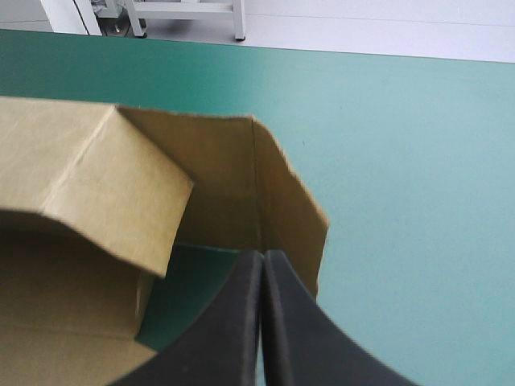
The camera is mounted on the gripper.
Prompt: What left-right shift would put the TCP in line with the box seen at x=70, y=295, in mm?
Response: Left: 178 millimetres

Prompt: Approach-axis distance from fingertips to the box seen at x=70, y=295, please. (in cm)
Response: 21 centimetres

